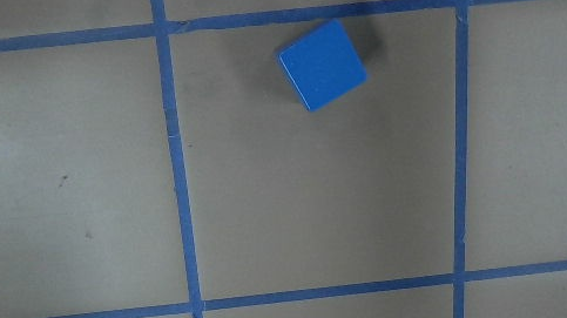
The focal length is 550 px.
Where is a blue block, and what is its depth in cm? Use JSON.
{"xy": [322, 63], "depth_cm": 38.9}
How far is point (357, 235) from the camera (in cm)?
47.9
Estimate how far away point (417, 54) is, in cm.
44.1
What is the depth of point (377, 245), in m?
0.483
